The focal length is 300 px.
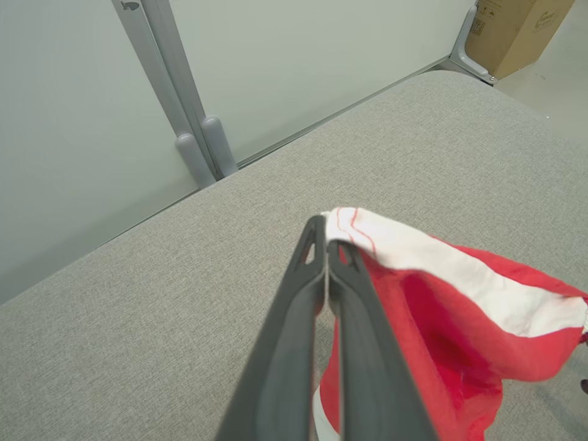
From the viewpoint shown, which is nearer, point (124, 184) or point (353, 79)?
point (124, 184)

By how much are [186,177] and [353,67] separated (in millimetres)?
486

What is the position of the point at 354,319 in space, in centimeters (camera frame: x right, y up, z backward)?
(1.5, -2.4, -7.2)

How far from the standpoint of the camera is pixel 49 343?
11.03 inches

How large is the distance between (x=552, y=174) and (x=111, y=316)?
53.8cm

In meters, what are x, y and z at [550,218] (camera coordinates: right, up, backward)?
(0.305, 0.002, -0.329)

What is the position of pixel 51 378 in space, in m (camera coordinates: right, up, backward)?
(-0.206, -0.135, -0.262)

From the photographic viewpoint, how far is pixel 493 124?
0.414m

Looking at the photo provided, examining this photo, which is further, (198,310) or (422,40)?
(422,40)

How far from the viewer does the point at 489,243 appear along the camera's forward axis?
1.020 feet

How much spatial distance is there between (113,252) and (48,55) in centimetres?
26.6

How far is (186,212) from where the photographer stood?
356 mm

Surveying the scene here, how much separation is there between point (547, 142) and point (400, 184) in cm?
25.1

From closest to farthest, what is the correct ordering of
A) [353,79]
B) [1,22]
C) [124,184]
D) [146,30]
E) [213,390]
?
[213,390] → [1,22] → [146,30] → [124,184] → [353,79]

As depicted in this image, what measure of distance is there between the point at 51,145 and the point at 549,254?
0.666 meters

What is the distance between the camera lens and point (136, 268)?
0.317m

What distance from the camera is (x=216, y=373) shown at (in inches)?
10.07

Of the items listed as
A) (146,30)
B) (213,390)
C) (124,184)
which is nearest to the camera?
(213,390)

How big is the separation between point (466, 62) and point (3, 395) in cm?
129.6

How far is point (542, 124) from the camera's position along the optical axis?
420 millimetres

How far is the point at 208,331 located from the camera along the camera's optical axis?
275 mm

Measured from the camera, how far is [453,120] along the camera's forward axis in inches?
16.43

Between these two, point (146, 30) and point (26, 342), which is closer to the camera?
point (26, 342)
